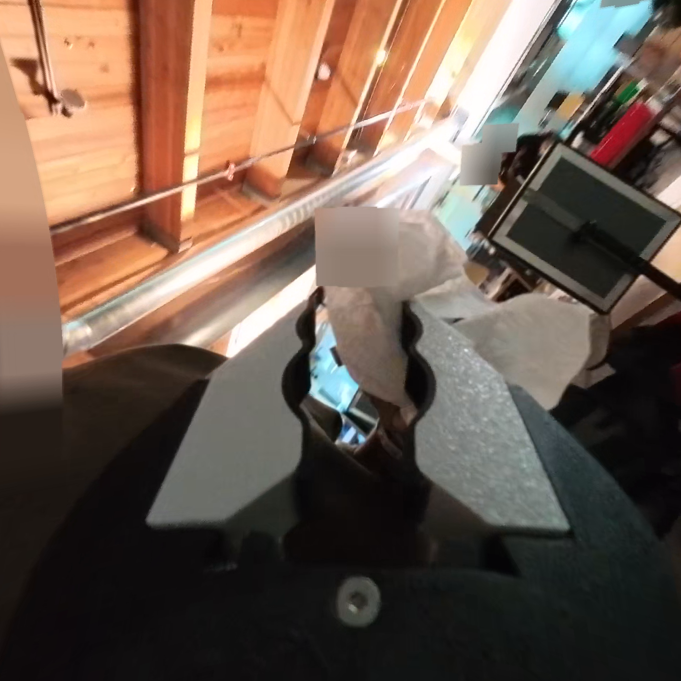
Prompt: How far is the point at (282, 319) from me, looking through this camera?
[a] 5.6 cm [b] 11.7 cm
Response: [b]

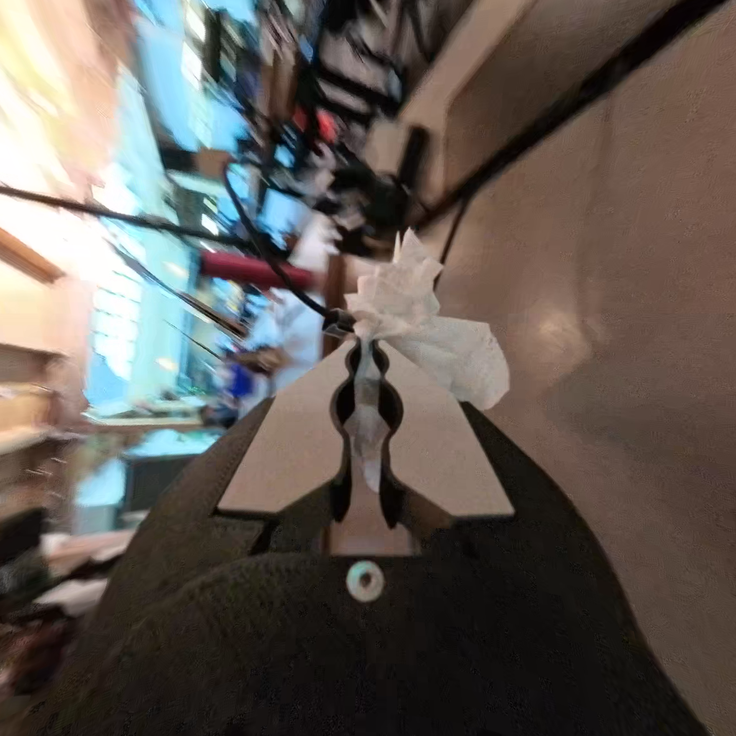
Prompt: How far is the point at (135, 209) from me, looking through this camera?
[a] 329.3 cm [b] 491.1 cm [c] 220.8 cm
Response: [b]

